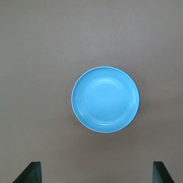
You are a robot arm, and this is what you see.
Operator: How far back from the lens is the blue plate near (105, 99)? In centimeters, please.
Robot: 57.4 centimeters
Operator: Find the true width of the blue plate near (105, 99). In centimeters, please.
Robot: 20.0 centimeters
